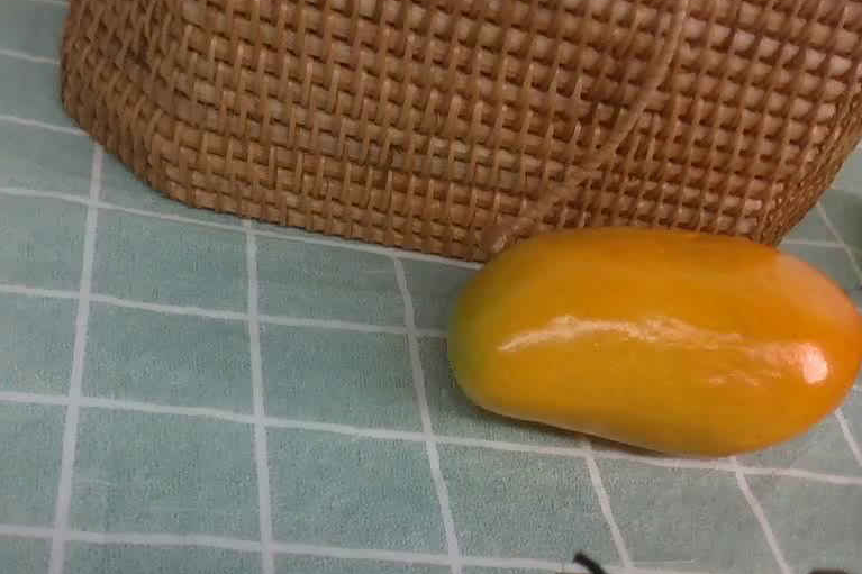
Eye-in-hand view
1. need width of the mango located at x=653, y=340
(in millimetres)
~61 mm
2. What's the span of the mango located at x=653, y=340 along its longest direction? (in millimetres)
~111 mm
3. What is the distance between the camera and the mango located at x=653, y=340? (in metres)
~0.260 m
